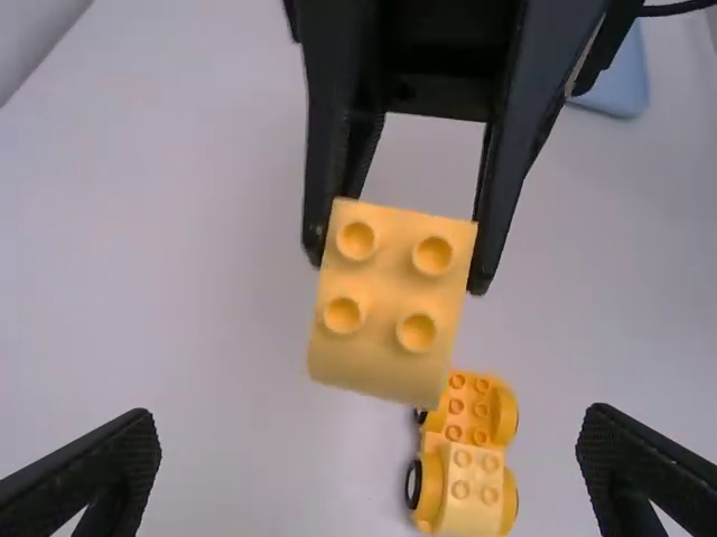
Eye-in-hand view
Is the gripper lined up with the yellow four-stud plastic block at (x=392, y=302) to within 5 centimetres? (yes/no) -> Yes.
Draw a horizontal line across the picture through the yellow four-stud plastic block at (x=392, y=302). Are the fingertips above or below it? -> The fingertips appear below the yellow four-stud plastic block at (x=392, y=302) in the picture.
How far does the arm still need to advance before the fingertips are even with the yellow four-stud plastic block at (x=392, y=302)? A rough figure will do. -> 1 centimetre.
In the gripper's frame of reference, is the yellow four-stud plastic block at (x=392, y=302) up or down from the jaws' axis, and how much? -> Go 2.6 centimetres up.
